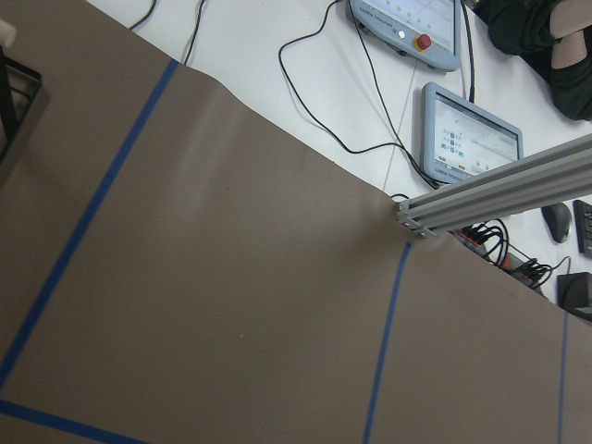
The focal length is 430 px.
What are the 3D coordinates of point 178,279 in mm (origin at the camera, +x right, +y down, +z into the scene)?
(-128, 61, 466)

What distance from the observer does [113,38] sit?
488 millimetres

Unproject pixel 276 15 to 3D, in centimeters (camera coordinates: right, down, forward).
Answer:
(-3.5, -36.7, 75.6)

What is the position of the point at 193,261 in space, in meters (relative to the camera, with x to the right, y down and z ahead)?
(-0.114, 0.042, 0.479)

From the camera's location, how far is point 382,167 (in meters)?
0.80

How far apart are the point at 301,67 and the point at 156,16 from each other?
0.25 m

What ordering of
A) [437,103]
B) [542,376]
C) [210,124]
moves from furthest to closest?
[437,103] → [542,376] → [210,124]

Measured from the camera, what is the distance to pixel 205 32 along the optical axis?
675 mm

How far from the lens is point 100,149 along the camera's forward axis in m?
0.46

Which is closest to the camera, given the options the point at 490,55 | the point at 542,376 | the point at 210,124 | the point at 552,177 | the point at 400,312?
the point at 552,177

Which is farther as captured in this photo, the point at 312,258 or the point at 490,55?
the point at 490,55

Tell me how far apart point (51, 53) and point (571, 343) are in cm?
92.9

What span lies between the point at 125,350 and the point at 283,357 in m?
0.18

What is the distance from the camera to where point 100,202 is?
0.44 m

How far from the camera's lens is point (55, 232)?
16.48 inches

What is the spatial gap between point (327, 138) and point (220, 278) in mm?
366

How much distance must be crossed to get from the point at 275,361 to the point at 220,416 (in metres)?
0.08

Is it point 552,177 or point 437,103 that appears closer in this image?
point 552,177

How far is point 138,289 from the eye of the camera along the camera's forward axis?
44.4 centimetres

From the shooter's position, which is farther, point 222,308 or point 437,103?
point 437,103

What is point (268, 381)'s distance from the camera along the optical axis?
49.2 centimetres

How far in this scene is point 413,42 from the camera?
2.890 ft

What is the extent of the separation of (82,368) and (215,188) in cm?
23.3
